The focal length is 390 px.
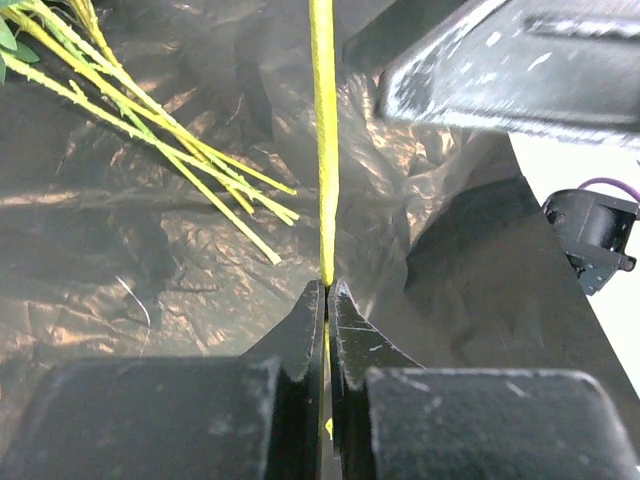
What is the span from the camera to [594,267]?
0.313 metres

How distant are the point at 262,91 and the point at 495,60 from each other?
0.927 ft

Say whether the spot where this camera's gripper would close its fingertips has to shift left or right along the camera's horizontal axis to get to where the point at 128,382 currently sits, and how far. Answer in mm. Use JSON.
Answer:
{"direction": "left", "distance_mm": 18}

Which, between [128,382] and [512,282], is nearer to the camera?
[128,382]

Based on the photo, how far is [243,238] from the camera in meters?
0.329

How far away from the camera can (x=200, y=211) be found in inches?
12.35

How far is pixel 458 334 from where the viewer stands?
1.205 ft

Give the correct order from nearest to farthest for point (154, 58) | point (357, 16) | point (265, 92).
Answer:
point (154, 58) < point (265, 92) < point (357, 16)

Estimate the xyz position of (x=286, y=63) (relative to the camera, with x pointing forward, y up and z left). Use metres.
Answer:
(0.348, 0.159, 0.035)

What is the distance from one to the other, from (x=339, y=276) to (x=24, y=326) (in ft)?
0.799

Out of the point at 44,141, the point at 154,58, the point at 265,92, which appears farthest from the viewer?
the point at 265,92

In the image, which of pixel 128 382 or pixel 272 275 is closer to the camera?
pixel 128 382

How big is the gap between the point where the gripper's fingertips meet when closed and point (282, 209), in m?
0.195

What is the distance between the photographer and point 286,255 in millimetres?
346

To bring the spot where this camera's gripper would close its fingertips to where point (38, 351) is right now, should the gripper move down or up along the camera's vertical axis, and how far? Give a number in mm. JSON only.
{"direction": "down", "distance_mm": 56}

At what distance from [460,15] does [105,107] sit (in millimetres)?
280

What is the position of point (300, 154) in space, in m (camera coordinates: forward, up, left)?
(0.353, 0.078, 0.022)

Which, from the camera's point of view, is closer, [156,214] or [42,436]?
[42,436]

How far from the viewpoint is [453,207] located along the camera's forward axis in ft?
1.374

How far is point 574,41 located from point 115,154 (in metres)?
0.292

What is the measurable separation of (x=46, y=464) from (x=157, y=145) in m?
0.290

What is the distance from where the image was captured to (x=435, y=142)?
0.417 m

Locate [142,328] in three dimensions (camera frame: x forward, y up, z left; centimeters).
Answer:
(29.2, -6.6, 13.7)

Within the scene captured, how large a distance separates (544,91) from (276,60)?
0.979 feet

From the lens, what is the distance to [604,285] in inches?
12.82

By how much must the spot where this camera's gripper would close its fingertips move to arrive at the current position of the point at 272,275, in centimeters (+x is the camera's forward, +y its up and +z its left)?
(19.1, -1.1, 4.7)

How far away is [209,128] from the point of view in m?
0.318
